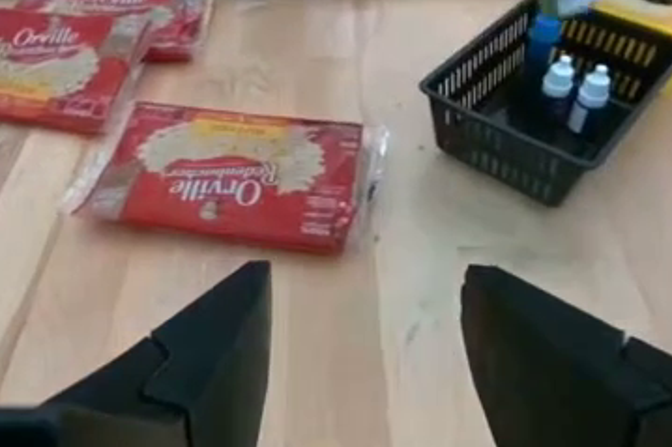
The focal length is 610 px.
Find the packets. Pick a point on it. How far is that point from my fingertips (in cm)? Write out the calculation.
Where the fingertips would meet: at (365, 285), depth ≈ 10.9 cm
Packets: at (234, 176), depth ≈ 36.1 cm
Forward = object depth - fingertip depth = 36.1 - 10.9 = 25.2 cm
Right of the fingertips ≈ -5.3 cm
Down from the fingertips ≈ -2.2 cm
Distance = sqrt(forward^2 + right^2 + down^2) = sqrt(25.2^2 + (-5.3)^2 + (-2.2)^2) = 25.8 cm
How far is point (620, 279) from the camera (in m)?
0.324
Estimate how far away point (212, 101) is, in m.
0.441
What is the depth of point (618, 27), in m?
0.413
